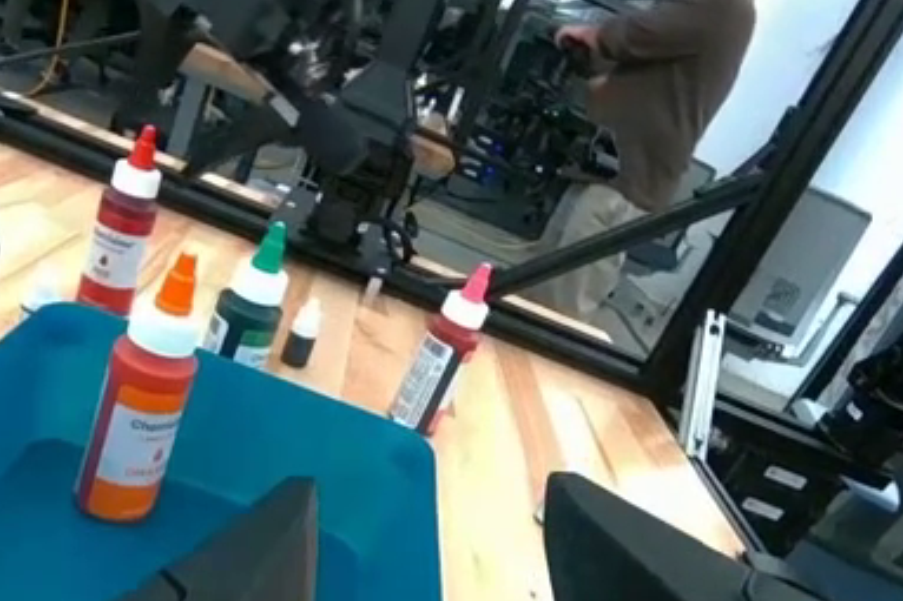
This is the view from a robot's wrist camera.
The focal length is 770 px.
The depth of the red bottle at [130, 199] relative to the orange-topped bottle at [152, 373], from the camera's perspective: farther.
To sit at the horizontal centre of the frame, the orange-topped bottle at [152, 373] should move right.
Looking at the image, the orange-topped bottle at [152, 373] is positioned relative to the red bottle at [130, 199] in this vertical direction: down.
